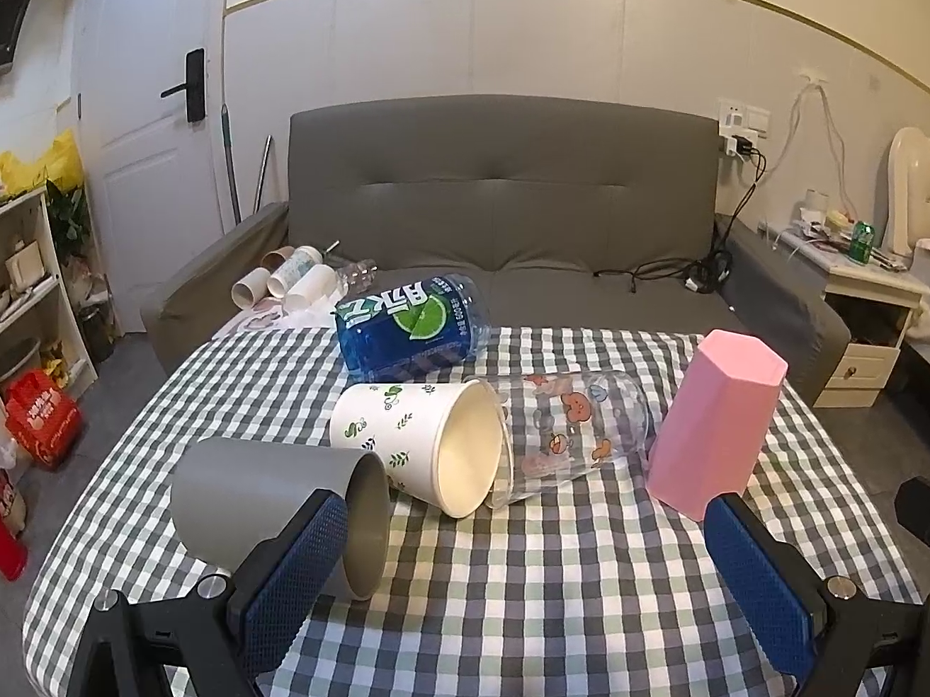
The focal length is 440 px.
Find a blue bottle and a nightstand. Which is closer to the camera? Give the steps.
Blue bottle: pixel (393, 335), depth ≈ 30.0 cm
Nightstand: pixel (877, 294), depth ≈ 88.6 cm
Depths: 30.0 < 88.6
Closer to the camera: blue bottle
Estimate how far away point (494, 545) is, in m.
0.218
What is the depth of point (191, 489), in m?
0.153
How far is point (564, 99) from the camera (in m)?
0.945
